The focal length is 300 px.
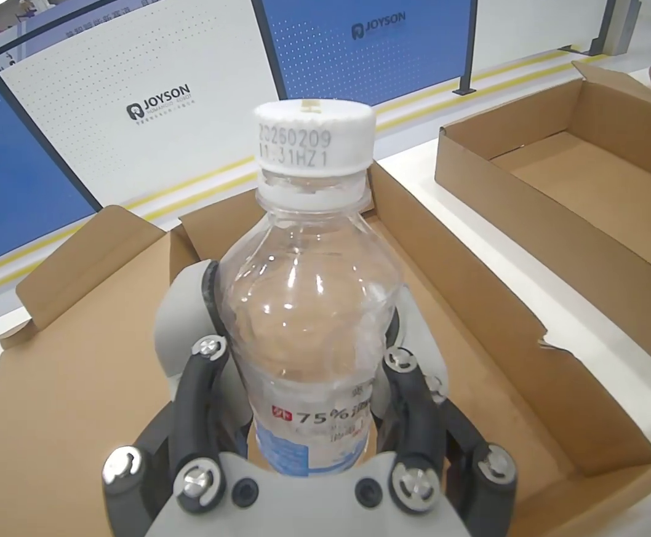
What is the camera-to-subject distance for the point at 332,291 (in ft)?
0.304

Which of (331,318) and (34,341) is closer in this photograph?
(331,318)

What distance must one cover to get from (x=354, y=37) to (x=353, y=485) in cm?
246.7

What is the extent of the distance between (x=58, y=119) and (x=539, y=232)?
2.396m

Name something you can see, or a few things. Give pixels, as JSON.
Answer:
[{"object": "bottle", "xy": [313, 243]}]

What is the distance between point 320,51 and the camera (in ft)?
6.382

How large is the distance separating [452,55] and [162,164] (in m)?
2.286

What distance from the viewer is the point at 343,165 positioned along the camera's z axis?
0.274 feet

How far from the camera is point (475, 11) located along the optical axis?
82.45 inches

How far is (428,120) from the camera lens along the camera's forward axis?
2203mm

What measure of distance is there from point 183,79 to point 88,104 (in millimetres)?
580

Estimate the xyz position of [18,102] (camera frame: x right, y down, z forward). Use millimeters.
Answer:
(-1741, -956, 1487)

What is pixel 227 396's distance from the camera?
8.8 cm

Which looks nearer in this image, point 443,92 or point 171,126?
point 171,126

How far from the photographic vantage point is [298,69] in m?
1.967

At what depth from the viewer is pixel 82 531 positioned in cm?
14.1

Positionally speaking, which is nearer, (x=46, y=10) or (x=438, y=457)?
(x=438, y=457)

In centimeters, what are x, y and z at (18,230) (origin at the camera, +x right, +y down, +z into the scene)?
(-217.7, -28.3, 187.2)
